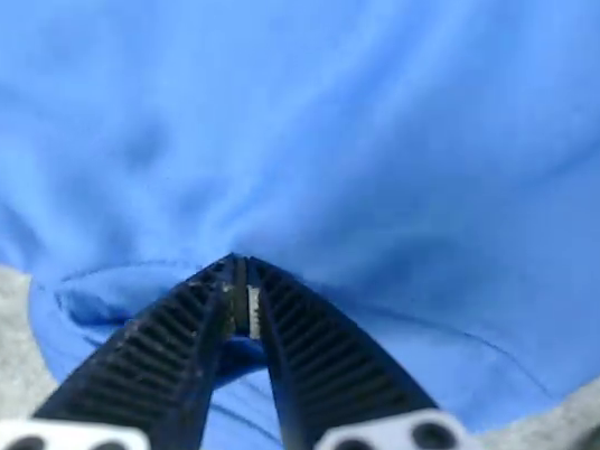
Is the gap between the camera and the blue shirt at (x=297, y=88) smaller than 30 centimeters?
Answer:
yes
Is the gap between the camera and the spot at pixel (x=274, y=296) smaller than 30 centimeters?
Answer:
yes
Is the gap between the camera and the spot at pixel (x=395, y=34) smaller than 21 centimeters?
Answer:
yes
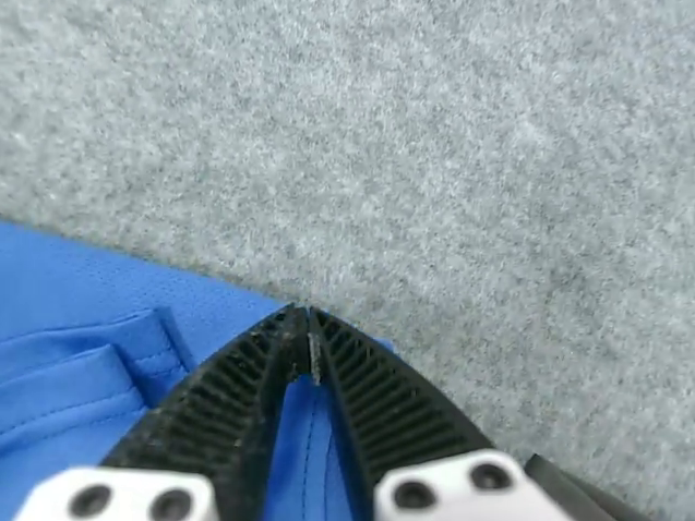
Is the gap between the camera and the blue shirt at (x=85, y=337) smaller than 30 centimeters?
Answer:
yes
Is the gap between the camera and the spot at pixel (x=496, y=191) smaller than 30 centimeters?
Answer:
yes
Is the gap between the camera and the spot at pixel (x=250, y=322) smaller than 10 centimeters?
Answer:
no
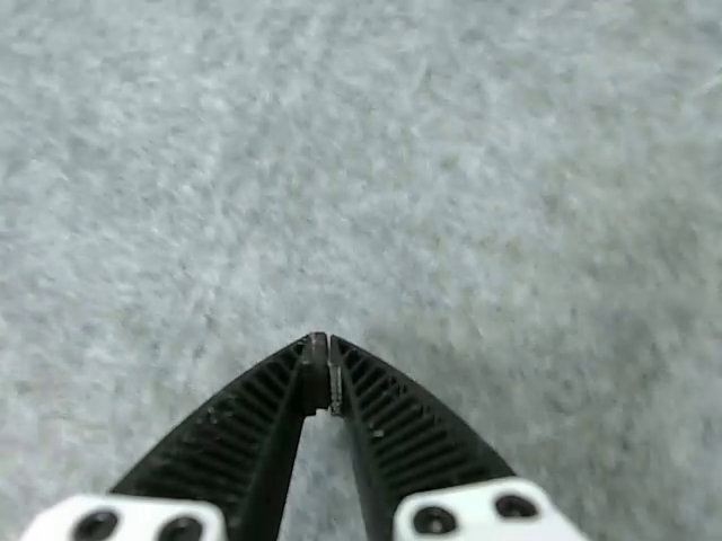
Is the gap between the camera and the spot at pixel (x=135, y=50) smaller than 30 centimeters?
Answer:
yes
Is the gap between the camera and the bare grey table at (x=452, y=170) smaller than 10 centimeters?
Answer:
no
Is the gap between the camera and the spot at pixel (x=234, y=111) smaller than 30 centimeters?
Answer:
yes
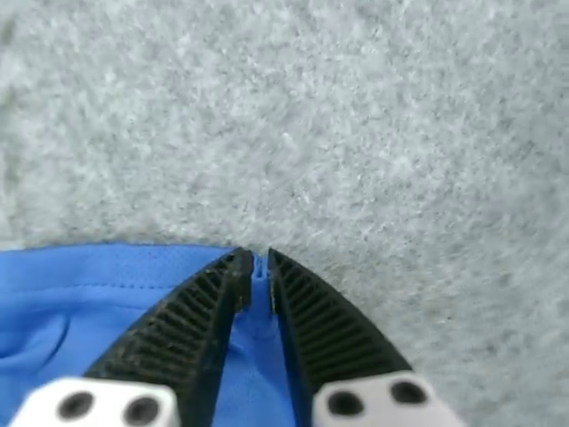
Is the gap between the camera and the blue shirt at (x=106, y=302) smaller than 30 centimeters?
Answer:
yes
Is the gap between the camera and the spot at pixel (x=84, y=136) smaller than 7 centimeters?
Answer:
no
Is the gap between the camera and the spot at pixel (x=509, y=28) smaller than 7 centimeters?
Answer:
no
